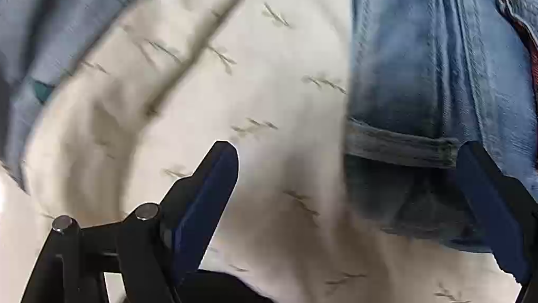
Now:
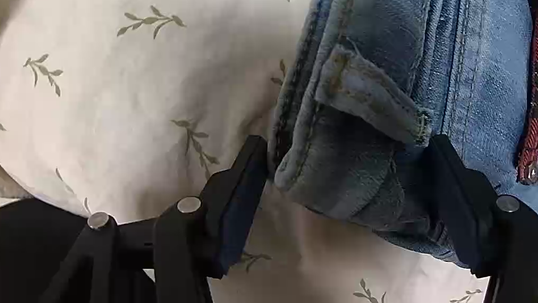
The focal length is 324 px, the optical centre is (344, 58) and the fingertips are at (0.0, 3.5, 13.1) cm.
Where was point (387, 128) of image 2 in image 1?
[409, 162]
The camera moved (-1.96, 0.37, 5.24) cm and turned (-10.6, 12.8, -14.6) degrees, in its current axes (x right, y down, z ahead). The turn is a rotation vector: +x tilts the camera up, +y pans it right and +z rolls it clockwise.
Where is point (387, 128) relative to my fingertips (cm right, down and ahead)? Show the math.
Match in image 1: (409, 162)
Lens distortion: small
Without the rotation = (409, 162) rotated by (10.6, -12.8, 14.6) degrees = (316, 102)
Parallax in x = 316 - 387 = -71 px
Pixels from centre = 316 - 344 = -28 px
Depth = (focal length * move right - pixels from centre * move ahead) / parallax = (324 * (-1.96) - (-28) * 5.24) / (-71) = (-635.04 - (-146.72)) / (-71) = -488.32 / (-71) = 6.9 cm
Right of the camera = (x - centre x) * depth / focal length = (387 - 344) * 6.9 / 324 = 0.9 cm
Down from the camera = (y - centre y) * depth / focal length = (128 - 58) * 6.9 / 324 = 1.5 cm
From the fingertips = (right, down, depth) - fingertips = (0.9, 1.5, 6.9) - (0.0, 3.5, 13.1) = (0.9, -2.0, -6.2) cm
Would closing now pinch that exact spot? no
